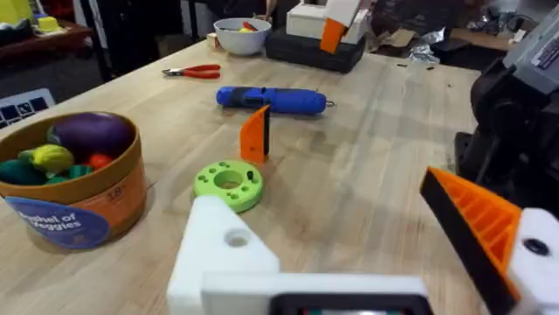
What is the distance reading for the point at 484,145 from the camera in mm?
440

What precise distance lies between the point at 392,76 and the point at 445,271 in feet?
1.84

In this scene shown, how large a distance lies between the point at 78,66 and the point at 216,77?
3.02m

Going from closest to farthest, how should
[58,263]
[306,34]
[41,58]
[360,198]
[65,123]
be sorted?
[58,263], [65,123], [360,198], [306,34], [41,58]

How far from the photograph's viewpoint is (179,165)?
1.519 ft

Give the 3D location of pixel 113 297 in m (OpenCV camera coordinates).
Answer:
(-0.153, 0.127, 0.297)

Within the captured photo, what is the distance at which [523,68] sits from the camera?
13.55 inches

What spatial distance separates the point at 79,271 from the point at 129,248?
1.91 inches

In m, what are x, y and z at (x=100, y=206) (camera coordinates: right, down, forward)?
(-0.172, 0.044, 0.309)

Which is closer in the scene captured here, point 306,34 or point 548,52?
point 548,52

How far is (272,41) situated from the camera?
0.82 metres

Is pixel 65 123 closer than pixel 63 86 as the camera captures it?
Yes

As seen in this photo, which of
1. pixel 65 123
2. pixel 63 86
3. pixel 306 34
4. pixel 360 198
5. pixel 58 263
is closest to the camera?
pixel 58 263

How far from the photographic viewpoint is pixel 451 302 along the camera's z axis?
30.7 cm

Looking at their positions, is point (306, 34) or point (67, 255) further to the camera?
point (306, 34)

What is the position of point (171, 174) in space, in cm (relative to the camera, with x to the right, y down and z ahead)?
(-14.8, 1.9, 44.6)

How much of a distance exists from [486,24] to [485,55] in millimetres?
397

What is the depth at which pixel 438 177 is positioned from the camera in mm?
181

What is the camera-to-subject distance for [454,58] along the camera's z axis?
4.664 ft

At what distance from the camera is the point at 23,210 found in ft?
0.95

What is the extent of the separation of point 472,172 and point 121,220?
46.2 cm

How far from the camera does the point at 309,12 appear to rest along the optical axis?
0.81m

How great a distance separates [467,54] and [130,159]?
62.46 inches
